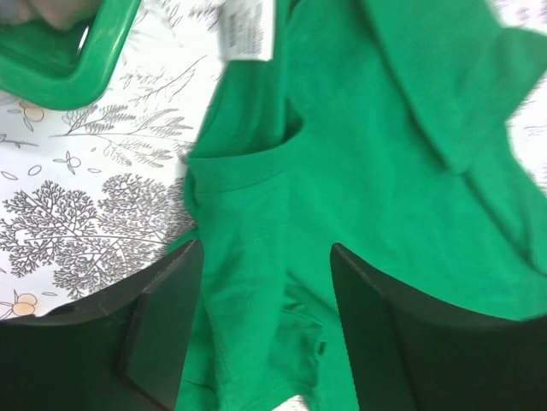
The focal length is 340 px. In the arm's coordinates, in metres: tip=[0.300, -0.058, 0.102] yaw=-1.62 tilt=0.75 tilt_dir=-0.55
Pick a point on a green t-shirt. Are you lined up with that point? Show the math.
Green t-shirt: pixel (361, 140)
Where the gripper would land, going straight down: (229, 220)
Gap right in the image ~ 0.108 m
Gap up in the image ~ 0.043 m
Image right, in the arm's axes = (cos(yaw), sin(yaw)) = (cos(-1.62), sin(-1.62)) = (-0.049, -0.999)
Image up, in the arm's axes = (-sin(yaw), cos(yaw)) = (0.999, -0.049)
Move = gap right * image right + gap up * image up = 0.108 * (-0.049, -0.999) + 0.043 * (0.999, -0.049) = (0.038, -0.110) m
Goal = tip + move = (0.300, -0.058) + (0.038, -0.110) = (0.338, -0.168) m
Distance to move = sqrt(0.038**2 + (-0.110)**2) = 0.116 m
Lined up (within 0.02 m)? 0.116 >= 0.02, so no
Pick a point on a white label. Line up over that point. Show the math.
White label: pixel (248, 21)
Where the gripper would land, going straight down: (229, 220)
Gap right in the image ~ 0.013 m
Gap up in the image ~ 0.107 m
Image right, in the arm's axes = (cos(yaw), sin(yaw)) = (cos(-1.62), sin(-1.62)) = (-0.049, -0.999)
Image up, in the arm's axes = (-sin(yaw), cos(yaw)) = (0.999, -0.049)
Move = gap right * image right + gap up * image up = 0.013 * (-0.049, -0.999) + 0.107 * (0.999, -0.049) = (0.106, -0.018) m
Goal = tip + move = (0.300, -0.058) + (0.106, -0.018) = (0.406, -0.076) m
Distance to move = sqrt(0.106**2 + (-0.018)**2) = 0.108 m
Lined up before the move (within 0.02 m)? 0.108 >= 0.02, so no
